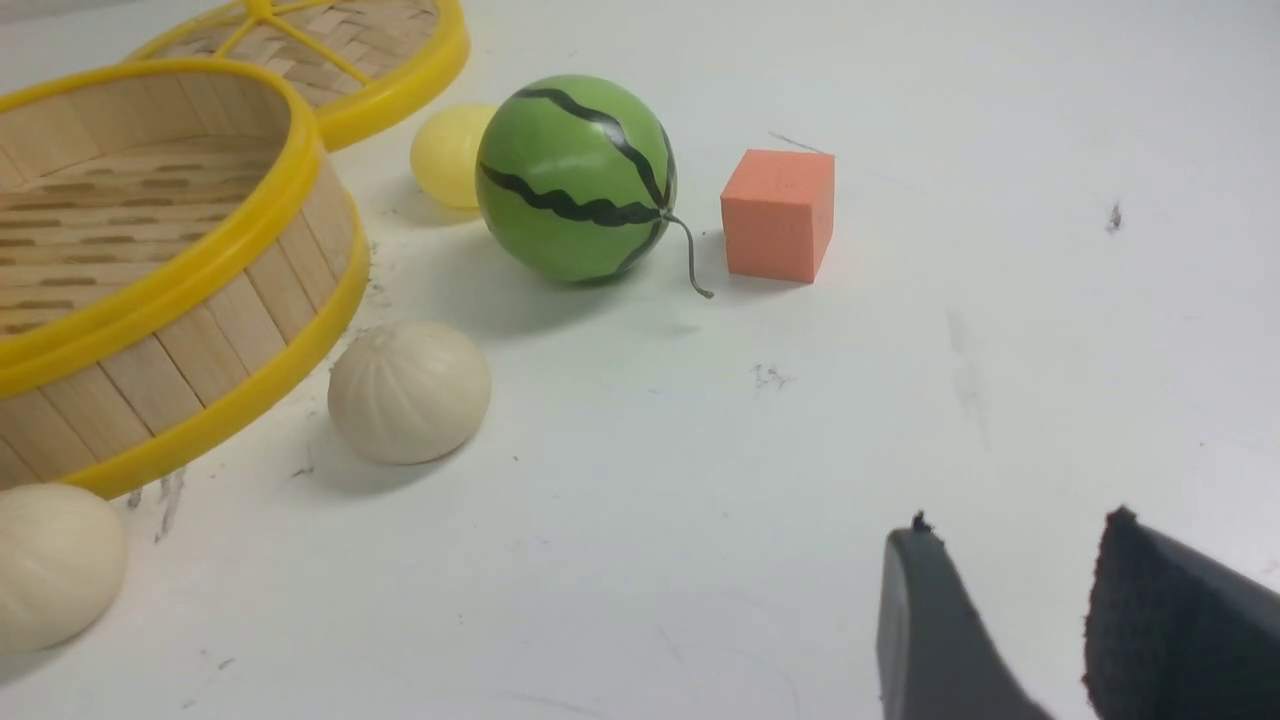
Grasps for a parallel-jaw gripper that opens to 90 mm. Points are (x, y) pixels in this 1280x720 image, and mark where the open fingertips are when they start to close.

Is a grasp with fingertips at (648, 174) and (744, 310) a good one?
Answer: No

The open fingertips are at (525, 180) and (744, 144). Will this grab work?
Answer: No

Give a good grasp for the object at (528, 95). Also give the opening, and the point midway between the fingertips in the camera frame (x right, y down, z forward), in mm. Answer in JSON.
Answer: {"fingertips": [[459, 205], [688, 139]], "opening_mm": 89, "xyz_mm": [-31, -77, 341]}

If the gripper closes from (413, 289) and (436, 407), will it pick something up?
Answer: No

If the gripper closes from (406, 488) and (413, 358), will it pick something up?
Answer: Yes

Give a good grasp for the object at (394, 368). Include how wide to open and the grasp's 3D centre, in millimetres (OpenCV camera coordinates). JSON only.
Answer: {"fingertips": [[322, 397], [530, 418]], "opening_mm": 82, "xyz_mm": [-83, 11, 318]}

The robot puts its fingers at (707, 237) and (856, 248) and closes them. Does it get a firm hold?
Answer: Yes

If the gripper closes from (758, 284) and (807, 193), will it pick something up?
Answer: Yes

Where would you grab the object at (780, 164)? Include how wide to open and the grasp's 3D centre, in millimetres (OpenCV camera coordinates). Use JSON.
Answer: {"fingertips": [[715, 225], [855, 246]], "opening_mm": 58, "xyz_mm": [49, -55, 357]}

